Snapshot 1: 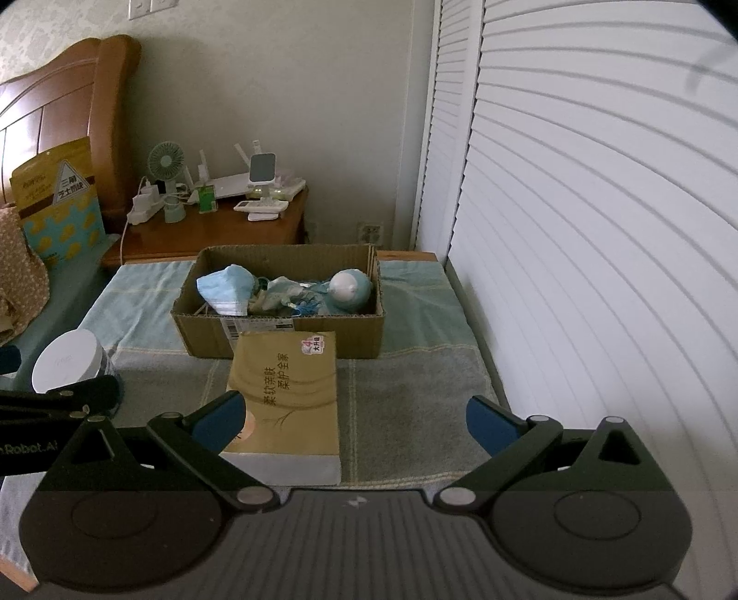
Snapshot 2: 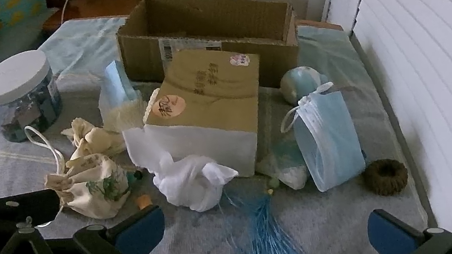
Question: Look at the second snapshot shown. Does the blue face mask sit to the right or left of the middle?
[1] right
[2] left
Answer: [1]

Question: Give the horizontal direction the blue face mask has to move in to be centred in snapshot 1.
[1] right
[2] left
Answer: [1]

